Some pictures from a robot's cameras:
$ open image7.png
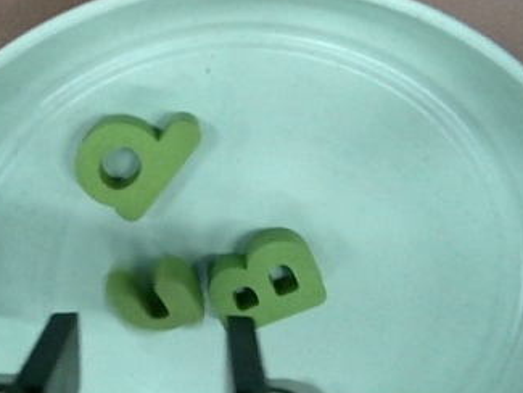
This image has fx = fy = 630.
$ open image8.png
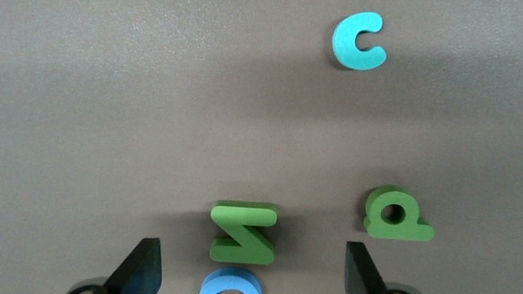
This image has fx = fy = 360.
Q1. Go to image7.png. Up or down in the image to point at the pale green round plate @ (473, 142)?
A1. up

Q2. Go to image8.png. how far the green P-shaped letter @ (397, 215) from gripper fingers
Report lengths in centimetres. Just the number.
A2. 7.4

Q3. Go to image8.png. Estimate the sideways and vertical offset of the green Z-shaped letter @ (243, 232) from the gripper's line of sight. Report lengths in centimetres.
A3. 0.5 left; 1.0 up

